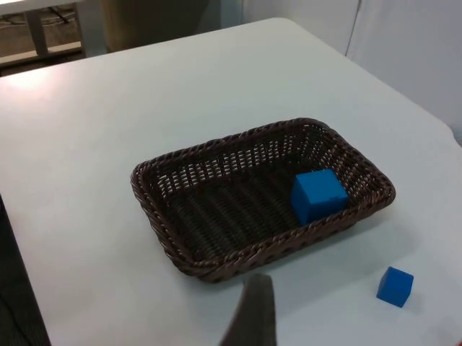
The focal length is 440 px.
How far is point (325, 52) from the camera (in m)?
0.942
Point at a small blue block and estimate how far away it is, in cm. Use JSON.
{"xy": [396, 285], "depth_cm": 49.2}
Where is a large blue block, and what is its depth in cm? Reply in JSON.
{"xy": [319, 194], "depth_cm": 53.2}
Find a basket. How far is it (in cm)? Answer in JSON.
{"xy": [154, 208], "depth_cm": 49.6}
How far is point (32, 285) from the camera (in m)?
0.492
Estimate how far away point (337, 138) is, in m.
0.617
